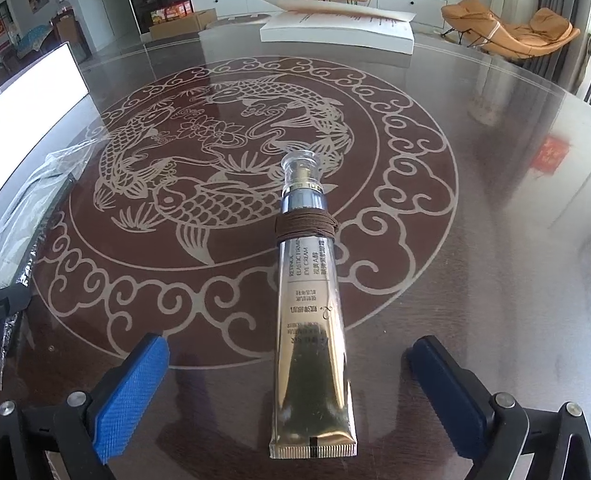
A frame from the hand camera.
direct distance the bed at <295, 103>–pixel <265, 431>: No bed visible
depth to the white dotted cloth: Can't see any white dotted cloth
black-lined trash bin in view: False
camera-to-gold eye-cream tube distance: 0.097m
